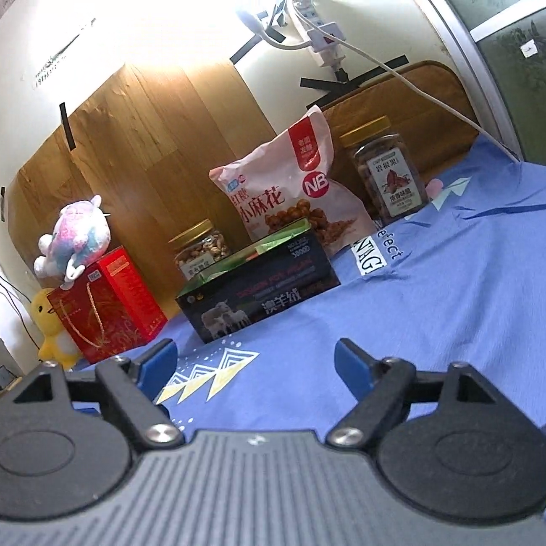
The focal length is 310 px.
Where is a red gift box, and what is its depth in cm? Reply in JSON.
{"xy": [109, 311], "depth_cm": 58.5}
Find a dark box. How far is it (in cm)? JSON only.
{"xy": [287, 268], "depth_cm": 38.5}
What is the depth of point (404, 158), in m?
0.423
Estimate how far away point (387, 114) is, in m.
0.481
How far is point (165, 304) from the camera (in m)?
0.696
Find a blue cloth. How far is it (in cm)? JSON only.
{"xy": [489, 283], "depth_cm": 21.1}
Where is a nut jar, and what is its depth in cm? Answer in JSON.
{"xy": [200, 245], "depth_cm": 55.8}
